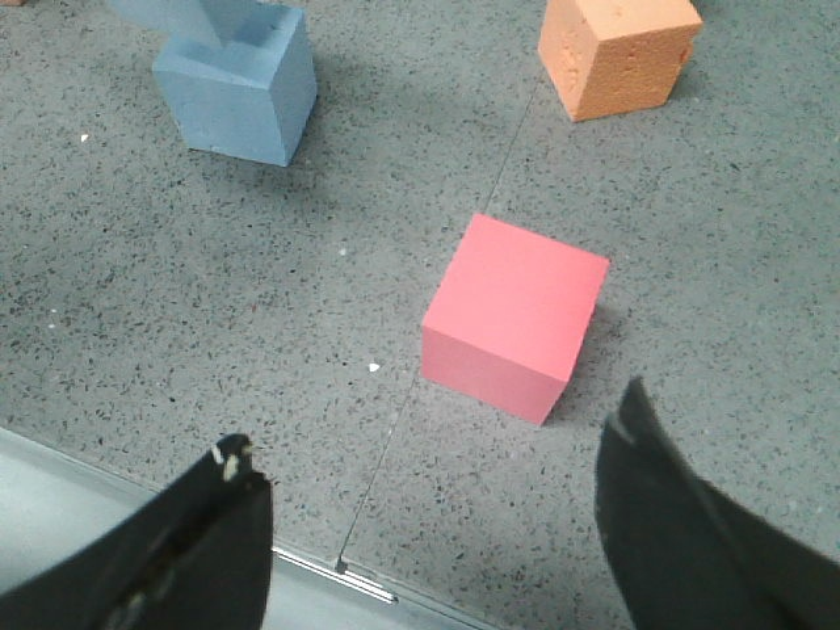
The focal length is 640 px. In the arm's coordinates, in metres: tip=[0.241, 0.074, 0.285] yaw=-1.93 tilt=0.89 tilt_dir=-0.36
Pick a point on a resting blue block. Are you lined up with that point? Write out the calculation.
Resting blue block: at (242, 85)
Spot straight below the gripper: (434, 593)
Gap right in the image ≈ -0.089 m
Gap up in the image ≈ 0.224 m
Image right, in the arm's axes = (cos(yaw), sin(yaw)) = (cos(-1.93), sin(-1.93)) = (-0.352, -0.936)
Image up, in the arm's axes = (-sin(yaw), cos(yaw)) = (0.936, -0.352)
Move = gap right * image right + gap up * image up = -0.089 * (-0.352, -0.936) + 0.224 * (0.936, -0.352) = (0.241, 0.004) m
Target = tip + move = (0.241, 0.074) + (0.241, 0.004) = (0.482, 0.078) m
Distance to move = sqrt(0.241^2 + 0.004^2) = 0.241 m
Lined up (within 0.02 m)? 0.241 >= 0.02, so no
